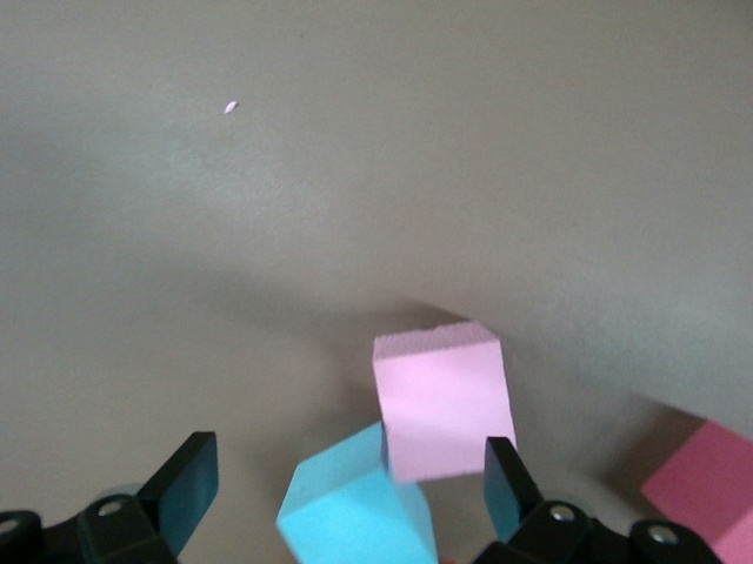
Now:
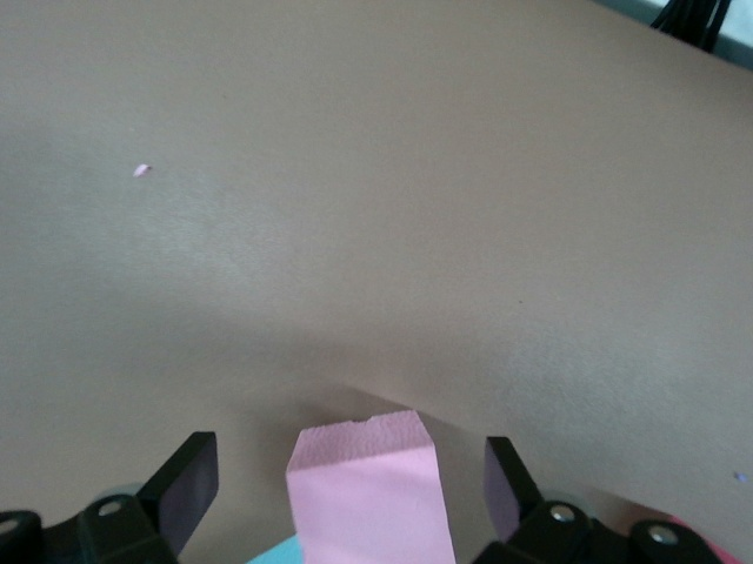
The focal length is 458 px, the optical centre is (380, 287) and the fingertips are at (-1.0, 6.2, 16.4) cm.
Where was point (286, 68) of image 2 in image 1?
[357, 5]
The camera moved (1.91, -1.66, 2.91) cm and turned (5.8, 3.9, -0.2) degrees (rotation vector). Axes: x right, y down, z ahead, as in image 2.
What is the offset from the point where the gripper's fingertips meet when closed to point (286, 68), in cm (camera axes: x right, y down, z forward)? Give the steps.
In image 1: (357, 5)
Lens distortion: small
Corrected for the turn = (357, 5) rotated by (-5.8, -3.9, 0.2) degrees = (329, 64)
Parallax in x = 329 − 286 = 43 px
Pixels from centre = 329 − 380 = -51 px
Depth = (focal length × move right − pixels from centre × move ahead) / parallax = (458 × 1.91 − (-51) × 2.91) / 43 = (874.78 − (-148.41)) / 43 = 1023.19 / 43 = 23.8 cm
Right of the camera = (x − centre x) × depth / focal length = (286 − 380) × 23.8 / 458 = -4.9 cm
Down from the camera = (y − centre y) × depth / focal length = (68 − 287) × 23.8 / 458 = -11.4 cm
From the fingertips = (right, down, depth) − fingertips = (-4.9, -11.4, 23.8) − (-1.0, 6.2, 16.4) = (-3.9, -17.6, 7.4) cm
Between the fingers? no
